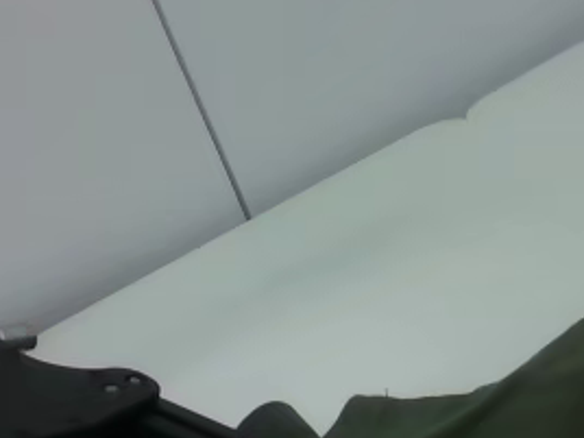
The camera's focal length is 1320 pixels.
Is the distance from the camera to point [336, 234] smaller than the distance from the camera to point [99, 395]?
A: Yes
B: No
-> B
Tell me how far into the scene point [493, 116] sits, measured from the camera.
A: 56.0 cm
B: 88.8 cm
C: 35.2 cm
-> B
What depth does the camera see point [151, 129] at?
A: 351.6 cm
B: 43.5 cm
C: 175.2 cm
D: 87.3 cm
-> D
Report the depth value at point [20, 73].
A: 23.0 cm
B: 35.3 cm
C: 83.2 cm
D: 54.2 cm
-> C
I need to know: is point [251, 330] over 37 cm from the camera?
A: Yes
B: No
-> A
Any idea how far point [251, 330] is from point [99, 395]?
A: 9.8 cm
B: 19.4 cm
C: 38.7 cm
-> C
